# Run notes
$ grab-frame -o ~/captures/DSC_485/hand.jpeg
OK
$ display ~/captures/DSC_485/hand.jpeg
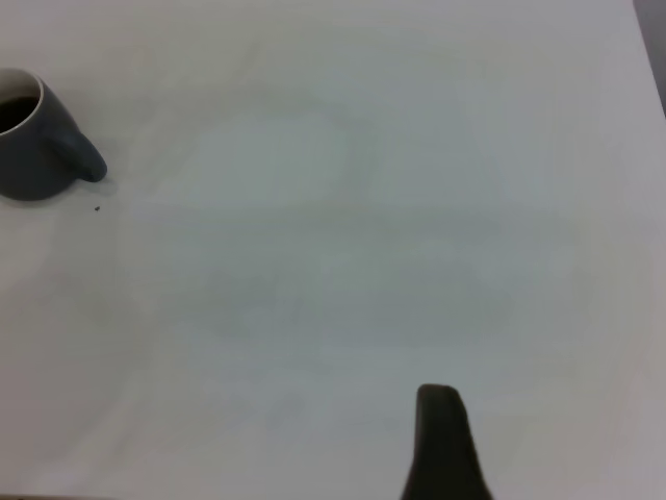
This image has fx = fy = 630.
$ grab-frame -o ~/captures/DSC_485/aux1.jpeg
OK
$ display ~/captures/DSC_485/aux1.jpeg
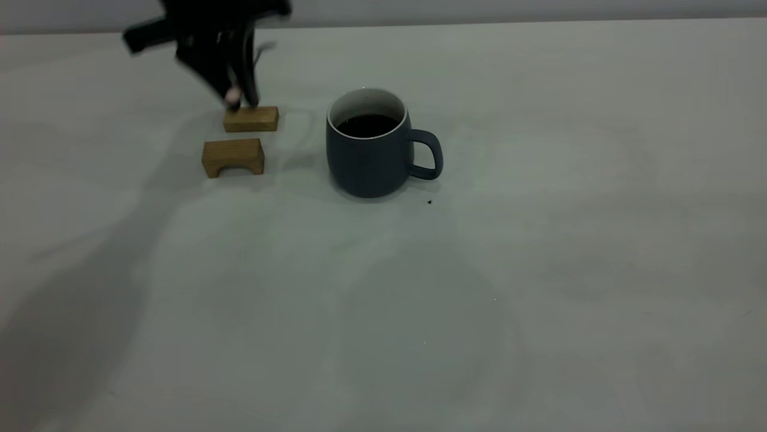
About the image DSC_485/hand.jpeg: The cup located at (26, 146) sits 20.5 in from the camera.
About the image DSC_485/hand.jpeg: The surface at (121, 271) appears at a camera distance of 20.9 in.
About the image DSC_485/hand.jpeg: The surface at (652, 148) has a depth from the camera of 23.2 in.
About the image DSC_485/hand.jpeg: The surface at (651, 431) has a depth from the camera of 18.2 in.
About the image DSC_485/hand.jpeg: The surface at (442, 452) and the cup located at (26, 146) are 20.2 in apart.
